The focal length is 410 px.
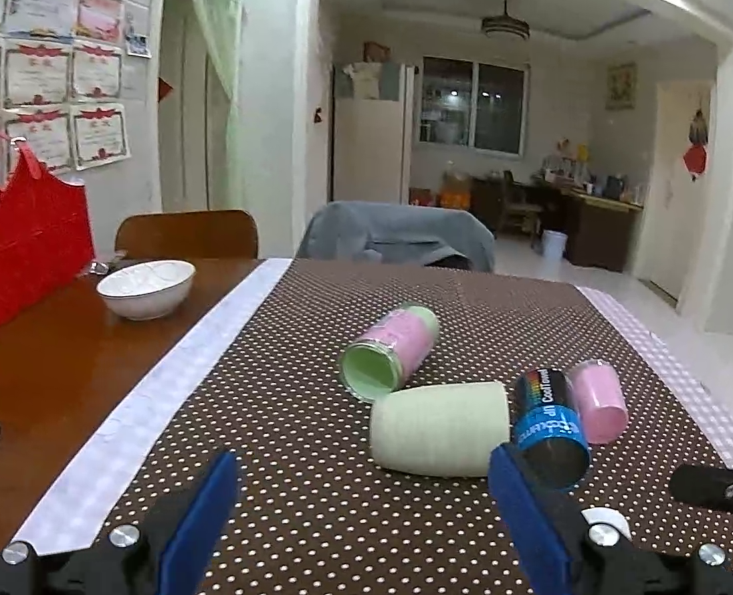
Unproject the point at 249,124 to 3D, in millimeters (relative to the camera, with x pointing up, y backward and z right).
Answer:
(1022, -2191, -672)

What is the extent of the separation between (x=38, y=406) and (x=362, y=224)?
0.86 meters

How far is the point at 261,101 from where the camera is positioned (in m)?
2.15

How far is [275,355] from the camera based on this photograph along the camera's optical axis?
492 mm

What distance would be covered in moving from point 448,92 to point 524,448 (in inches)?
196.20

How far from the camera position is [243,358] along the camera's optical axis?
481mm

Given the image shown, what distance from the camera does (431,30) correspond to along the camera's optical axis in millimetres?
4103

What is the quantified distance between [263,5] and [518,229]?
11.448ft

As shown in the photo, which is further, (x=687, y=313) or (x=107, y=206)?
(x=687, y=313)

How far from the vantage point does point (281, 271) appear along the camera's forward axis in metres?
0.79

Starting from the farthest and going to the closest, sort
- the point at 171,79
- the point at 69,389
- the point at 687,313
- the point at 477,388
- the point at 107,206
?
the point at 687,313 → the point at 171,79 → the point at 107,206 → the point at 69,389 → the point at 477,388

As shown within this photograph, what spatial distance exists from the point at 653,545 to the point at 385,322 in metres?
0.34

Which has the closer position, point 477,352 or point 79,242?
point 477,352

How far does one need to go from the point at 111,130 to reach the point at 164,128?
3.532 feet

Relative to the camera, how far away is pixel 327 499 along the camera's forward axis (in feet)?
0.95

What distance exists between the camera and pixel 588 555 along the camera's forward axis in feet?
0.21

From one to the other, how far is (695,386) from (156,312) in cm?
81.8

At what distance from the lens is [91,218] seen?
3.471 feet

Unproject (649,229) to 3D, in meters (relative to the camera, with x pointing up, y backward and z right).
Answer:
(0.736, -3.265, 2.717)

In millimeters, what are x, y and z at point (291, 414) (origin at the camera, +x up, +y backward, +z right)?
(-114, -387, -74)

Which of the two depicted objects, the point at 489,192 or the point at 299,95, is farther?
the point at 489,192

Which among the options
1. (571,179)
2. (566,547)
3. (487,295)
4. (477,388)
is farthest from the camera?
(571,179)

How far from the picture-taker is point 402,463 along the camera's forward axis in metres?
0.29
